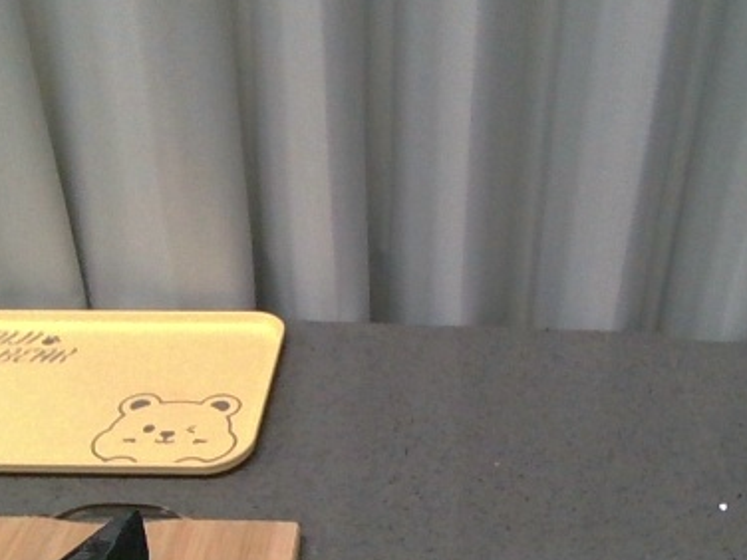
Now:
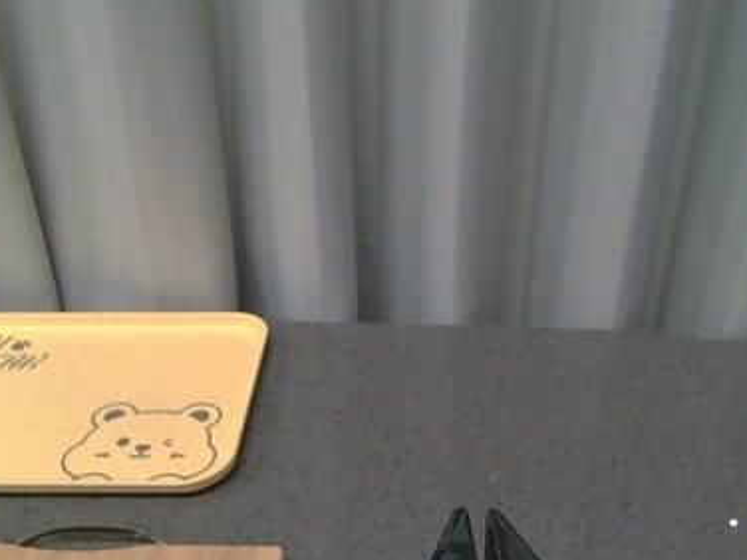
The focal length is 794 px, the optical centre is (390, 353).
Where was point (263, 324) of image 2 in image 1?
[280, 323]
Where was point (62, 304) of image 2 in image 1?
[89, 302]
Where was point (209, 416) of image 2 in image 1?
[229, 406]
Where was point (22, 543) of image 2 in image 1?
[57, 516]
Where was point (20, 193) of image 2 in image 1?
[53, 196]
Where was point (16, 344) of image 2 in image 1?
[47, 339]
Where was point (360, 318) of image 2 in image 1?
[372, 318]
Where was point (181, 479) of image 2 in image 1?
[204, 462]
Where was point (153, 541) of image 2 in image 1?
[178, 516]
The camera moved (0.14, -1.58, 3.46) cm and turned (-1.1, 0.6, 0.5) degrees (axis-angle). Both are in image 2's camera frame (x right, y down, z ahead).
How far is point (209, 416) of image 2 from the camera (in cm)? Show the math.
Match in image 1: (229, 406)
Lens distortion: small
With the camera's turn undone = (229, 406) rotated by (1.1, -0.6, -0.5) degrees = (221, 392)
Shift in y = 392 - 416 = -24 px
Pixels from centre = 392 - 353 = 39 px
Depth = (focal length * move down - pixels from centre * move ahead) / shift = (794 * (-1.58) - 39 * 3.46) / (-24) = (-1254.52 - 134.94) / (-24) = -1389.46 / (-24) = 57.9 cm
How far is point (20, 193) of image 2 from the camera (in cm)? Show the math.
Match in image 1: (53, 196)
Lens distortion: small
With the camera's turn undone = (53, 196) rotated by (1.1, -0.6, -0.5) degrees = (40, 182)
Shift in x = 40 - 20 = 20 px
Pixels from centre = 40 - 390 = -350 px
Depth = (focal length * move right - pixels from centre * move ahead) / shift = (794 * 0.14 - (-350) * 3.46) / 20 = (111.16 - (-1211)) / 20 = 1322.16 / 20 = 66.1 cm
